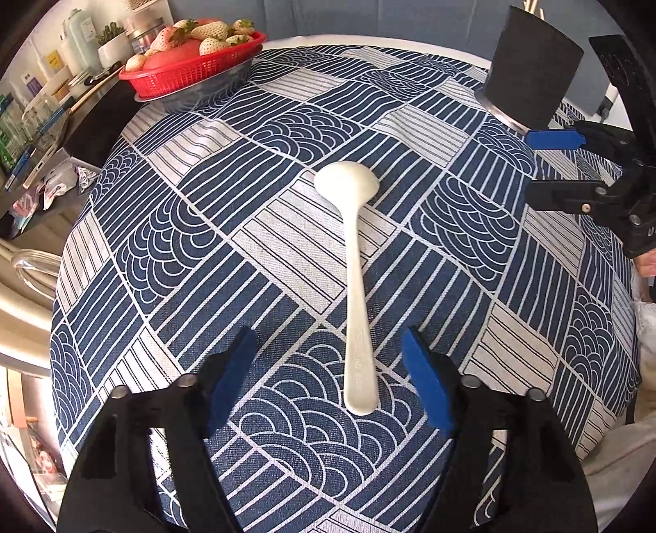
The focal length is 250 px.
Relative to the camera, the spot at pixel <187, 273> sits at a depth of 5.3 in.
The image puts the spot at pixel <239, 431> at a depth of 4.0 in.
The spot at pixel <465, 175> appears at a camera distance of 6.7 in.
